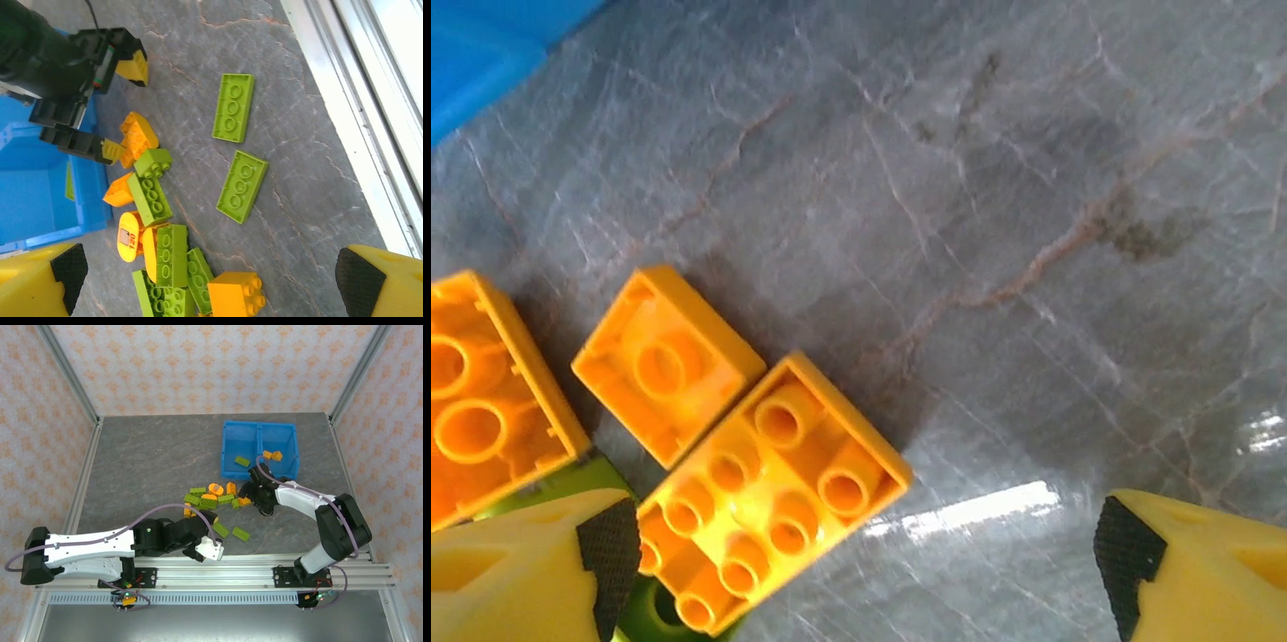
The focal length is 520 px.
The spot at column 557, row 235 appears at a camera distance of 12.5 cm.
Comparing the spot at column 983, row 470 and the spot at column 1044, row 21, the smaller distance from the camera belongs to the spot at column 1044, row 21.
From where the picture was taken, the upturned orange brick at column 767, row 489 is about 9.9 cm away.
